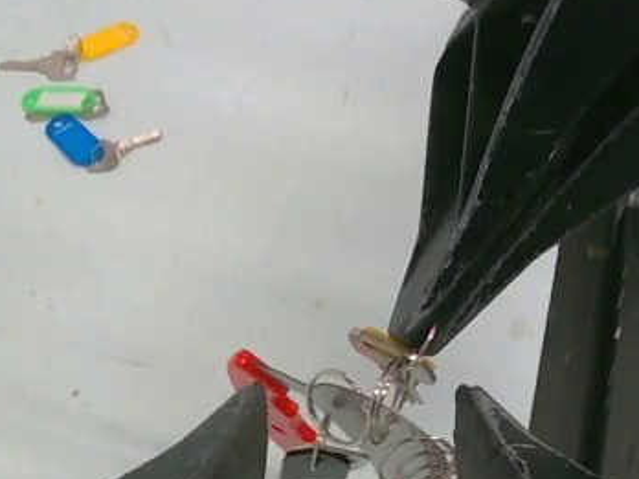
Operator: Can you tell how far the black-headed key near 311,470 is from the camera?
a) 204 mm
b) 139 mm
Robot: a
Operator: How far apart sideways are the gripper tips and the black-headed key near 311,470, and in what direction? Measure in millimeters.
Robot: left 14 mm
